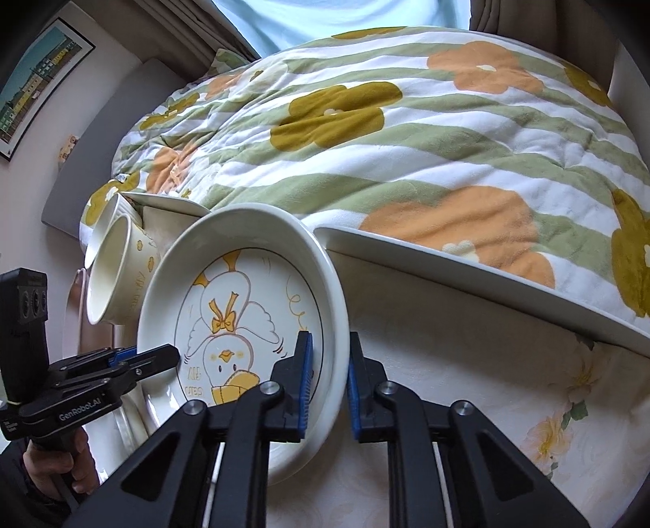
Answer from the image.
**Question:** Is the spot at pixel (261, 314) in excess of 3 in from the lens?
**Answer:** yes

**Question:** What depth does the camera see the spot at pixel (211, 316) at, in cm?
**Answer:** about 15.6 cm

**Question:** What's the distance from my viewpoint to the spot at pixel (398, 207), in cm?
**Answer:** about 32.9 cm

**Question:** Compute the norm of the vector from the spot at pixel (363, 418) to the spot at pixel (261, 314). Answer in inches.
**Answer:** about 3.6 in

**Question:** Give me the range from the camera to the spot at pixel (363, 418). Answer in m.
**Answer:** about 0.067 m

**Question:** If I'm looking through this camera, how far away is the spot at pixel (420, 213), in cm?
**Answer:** about 31.8 cm

